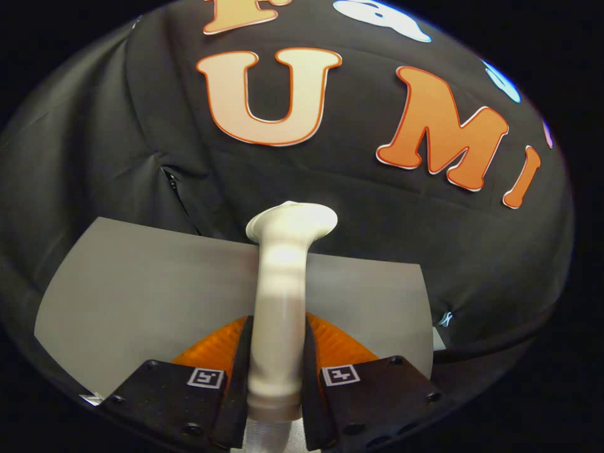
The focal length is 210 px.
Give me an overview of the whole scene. A gripper with black and orange fingers holds a smooth, off-white object with a long stem and a flared end. Behind it are a flat grey surface and a wrinkled black covering. Large decorative letters, mostly orange and cream, stand out against the black.
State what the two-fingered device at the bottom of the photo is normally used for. Gripping and holding objects
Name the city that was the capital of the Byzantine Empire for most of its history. Constantinople was the capital of the Byzantine Empire for most of its history.
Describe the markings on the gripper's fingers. Each finger has a small square marker with a black and white pattern.
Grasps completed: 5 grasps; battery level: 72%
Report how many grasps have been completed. 5 grasps have been completed.
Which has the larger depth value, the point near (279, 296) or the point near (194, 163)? the point near (194, 163)
